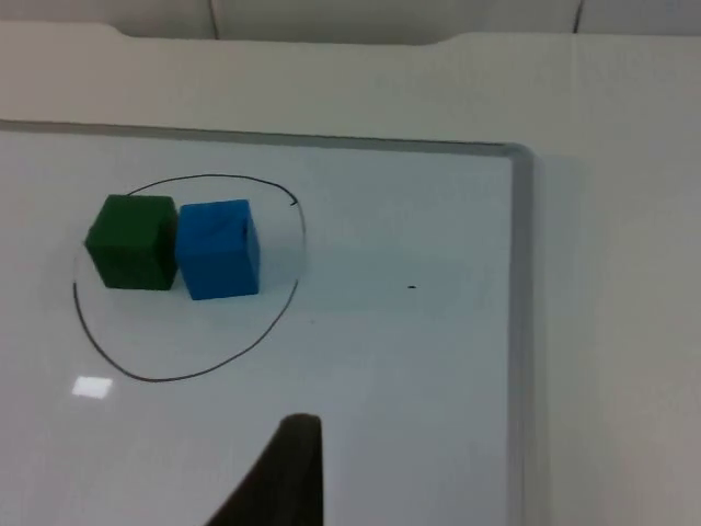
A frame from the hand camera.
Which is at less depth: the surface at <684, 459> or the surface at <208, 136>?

the surface at <684, 459>

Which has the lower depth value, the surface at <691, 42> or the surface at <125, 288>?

the surface at <125, 288>

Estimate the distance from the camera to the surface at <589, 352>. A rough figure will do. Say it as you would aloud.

forty-four centimetres

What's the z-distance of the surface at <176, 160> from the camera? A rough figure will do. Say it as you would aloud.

sixty centimetres

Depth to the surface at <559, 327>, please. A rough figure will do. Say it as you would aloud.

forty-six centimetres

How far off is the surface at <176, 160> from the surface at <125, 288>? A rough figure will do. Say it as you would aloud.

fifteen centimetres

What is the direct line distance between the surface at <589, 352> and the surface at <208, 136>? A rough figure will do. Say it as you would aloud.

thirty-eight centimetres

